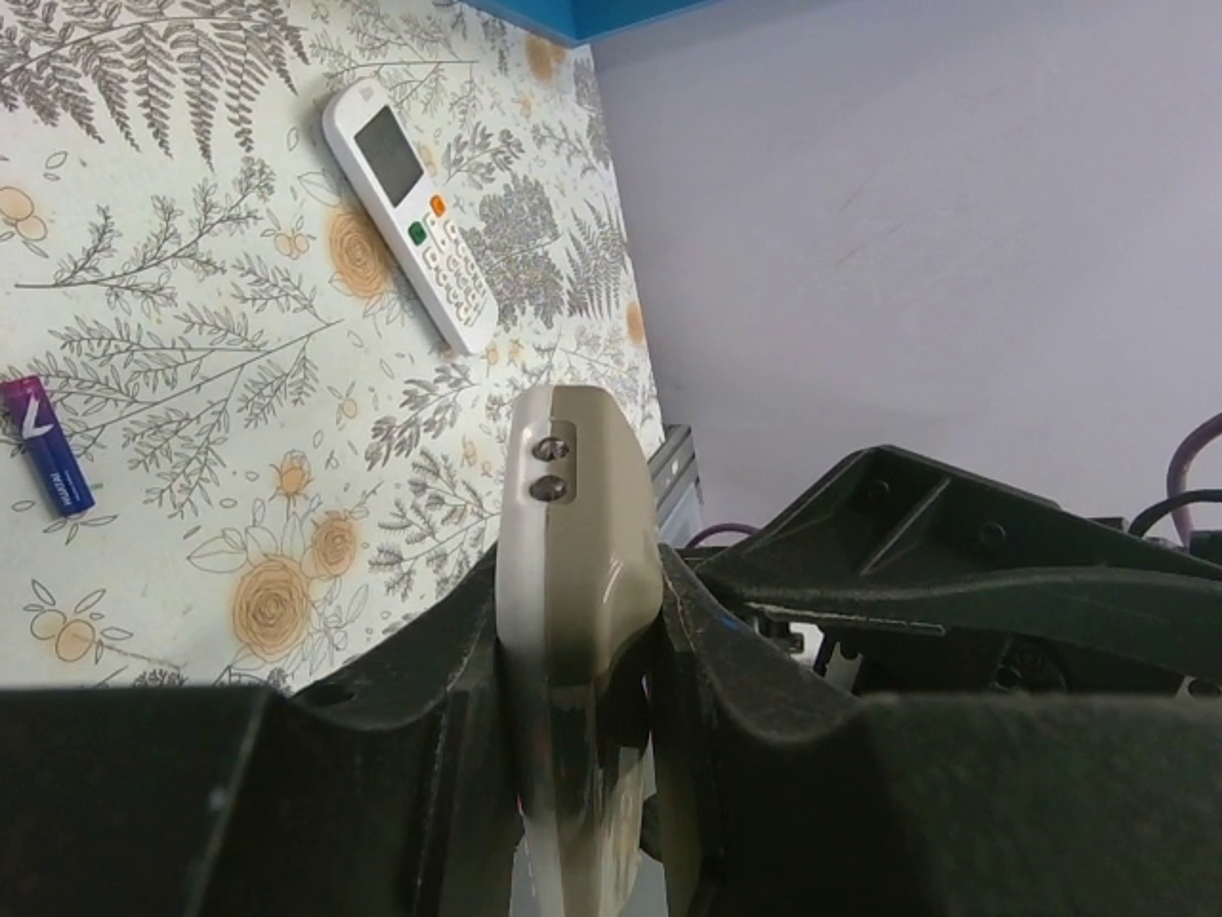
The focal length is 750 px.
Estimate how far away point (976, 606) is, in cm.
15.9
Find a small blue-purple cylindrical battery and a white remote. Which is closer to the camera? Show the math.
Small blue-purple cylindrical battery: pixel (69, 488), depth ≈ 22.6 cm
White remote: pixel (367, 138), depth ≈ 34.2 cm
Depths: 22.6 < 34.2
Closer: small blue-purple cylindrical battery
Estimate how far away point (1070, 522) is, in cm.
17.5
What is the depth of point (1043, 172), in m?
0.597
